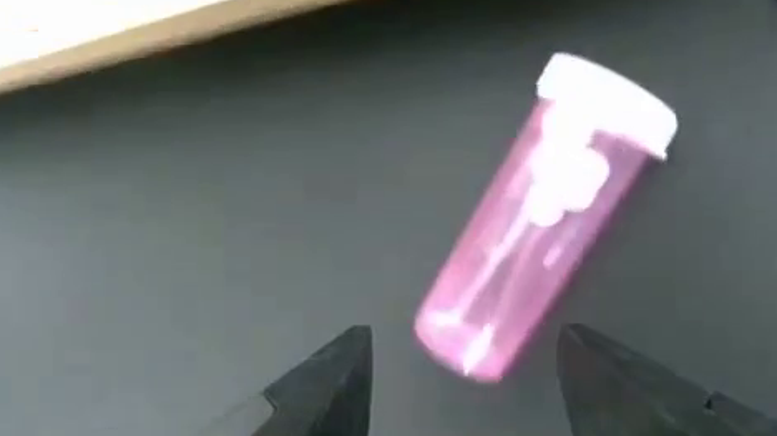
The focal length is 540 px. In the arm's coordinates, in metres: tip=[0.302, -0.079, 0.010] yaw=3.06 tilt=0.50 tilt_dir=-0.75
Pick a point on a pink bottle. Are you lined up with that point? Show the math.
Pink bottle: at (545, 216)
Where the gripper would land: (477, 334)
Error right in the picture ≈ 0.015 m
Error up in the picture ≈ 0.025 m
Picture right, in the arm's axes = (cos(yaw), sin(yaw)) = (cos(3.06), sin(3.06)) = (-0.997, 0.082)
Picture up, in the arm's axes = (-sin(yaw), cos(yaw)) = (-0.082, -0.997)
Move = error right × picture right + error up × picture up = 0.015 × (-0.997, 0.082) + 0.025 × (-0.082, -0.997) = (-0.017, -0.024) m
Target = tip + move = (0.302, -0.079) + (-0.017, -0.024) = (0.285, -0.103) m
Distance to move = √((-0.017)² + (-0.024)²) = 0.029 m
Lined up (within 0.02 m)? 0.029 ≥ 0.02, so no
